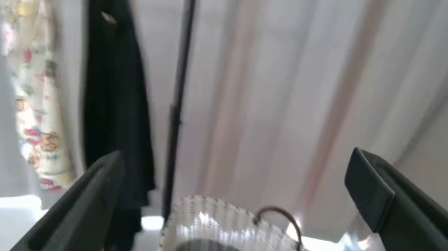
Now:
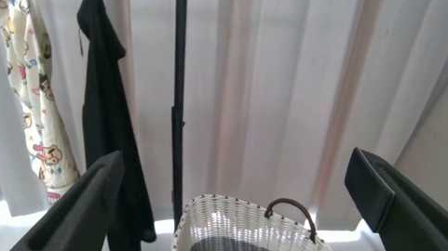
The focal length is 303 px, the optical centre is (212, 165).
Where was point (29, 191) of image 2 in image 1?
[17, 174]
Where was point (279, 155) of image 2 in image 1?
[272, 163]
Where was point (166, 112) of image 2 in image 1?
[165, 109]
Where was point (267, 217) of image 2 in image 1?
[255, 223]
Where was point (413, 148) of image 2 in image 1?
[401, 168]
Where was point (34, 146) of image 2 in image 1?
[25, 130]
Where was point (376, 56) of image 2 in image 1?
[375, 75]
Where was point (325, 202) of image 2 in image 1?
[310, 213]
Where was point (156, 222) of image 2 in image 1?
[144, 218]
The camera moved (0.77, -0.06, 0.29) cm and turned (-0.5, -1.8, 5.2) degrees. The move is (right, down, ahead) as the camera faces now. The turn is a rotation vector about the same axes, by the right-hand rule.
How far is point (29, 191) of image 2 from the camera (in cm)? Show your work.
In image 1: (17, 174)
Lens distortion: small
Without the rotation = (17, 174) rotated by (0.5, 1.8, -5.2) degrees = (32, 188)
Disparity in x = 32 − 29 = 3 px, too small to triangulate
Estimated depth ≈ 126.4 cm
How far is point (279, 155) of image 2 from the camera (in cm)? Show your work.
In image 1: (272, 163)
Lens distortion: small
Without the rotation = (272, 163) rotated by (0.5, 1.8, -5.2) degrees = (281, 154)
Disparity in x = 281 − 279 = 2 px, too small to triangulate
Estimated depth ≈ 115.3 cm
